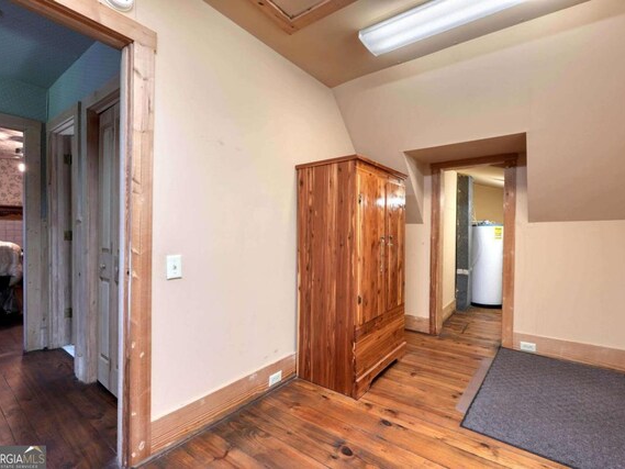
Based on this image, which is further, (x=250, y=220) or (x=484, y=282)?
(x=484, y=282)

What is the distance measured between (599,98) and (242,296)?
2832 millimetres

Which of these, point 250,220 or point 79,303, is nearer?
point 250,220

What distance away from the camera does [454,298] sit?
448 centimetres

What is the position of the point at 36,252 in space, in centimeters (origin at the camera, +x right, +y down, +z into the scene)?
(-269, 17, 306)

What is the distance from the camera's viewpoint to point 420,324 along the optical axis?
3615 millimetres

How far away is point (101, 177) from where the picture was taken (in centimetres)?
238

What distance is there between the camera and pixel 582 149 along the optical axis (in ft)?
7.35

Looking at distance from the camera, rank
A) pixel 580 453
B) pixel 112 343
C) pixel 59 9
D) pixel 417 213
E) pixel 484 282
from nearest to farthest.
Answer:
pixel 59 9 < pixel 580 453 < pixel 112 343 < pixel 417 213 < pixel 484 282

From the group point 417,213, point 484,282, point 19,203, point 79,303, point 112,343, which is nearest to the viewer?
point 112,343

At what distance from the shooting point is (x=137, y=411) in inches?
61.2

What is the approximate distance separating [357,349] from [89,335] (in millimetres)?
2081

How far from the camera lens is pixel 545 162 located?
2439mm

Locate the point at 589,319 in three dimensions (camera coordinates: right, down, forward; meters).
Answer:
(2.62, 0.80, 2.67)

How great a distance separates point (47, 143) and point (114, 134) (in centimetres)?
132

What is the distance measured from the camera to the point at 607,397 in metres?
2.10

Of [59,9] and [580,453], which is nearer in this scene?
[59,9]

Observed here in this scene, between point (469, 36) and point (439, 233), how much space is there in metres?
2.07

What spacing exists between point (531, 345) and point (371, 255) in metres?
2.10

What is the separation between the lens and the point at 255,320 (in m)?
2.18

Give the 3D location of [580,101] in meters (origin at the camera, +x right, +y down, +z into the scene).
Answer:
(1.91, -0.95, 2.02)

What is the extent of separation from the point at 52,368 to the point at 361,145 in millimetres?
3520

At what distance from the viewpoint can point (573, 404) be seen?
6.61 ft
